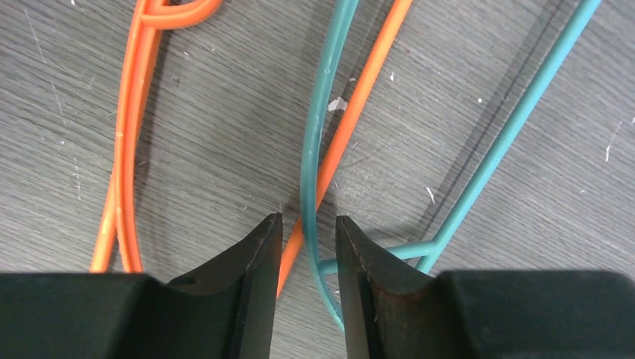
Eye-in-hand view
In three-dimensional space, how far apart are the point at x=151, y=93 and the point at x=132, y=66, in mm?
approx. 15 mm
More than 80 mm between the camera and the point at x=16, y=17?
yes
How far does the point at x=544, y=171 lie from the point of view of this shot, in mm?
approx. 165 mm
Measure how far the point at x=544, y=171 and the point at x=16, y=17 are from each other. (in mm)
approx. 248 mm
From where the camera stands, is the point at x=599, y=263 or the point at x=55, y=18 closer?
the point at x=55, y=18
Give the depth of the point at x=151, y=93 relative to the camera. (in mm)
approx. 140 mm
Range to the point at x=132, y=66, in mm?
approx. 128 mm
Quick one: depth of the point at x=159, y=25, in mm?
approx. 124 mm
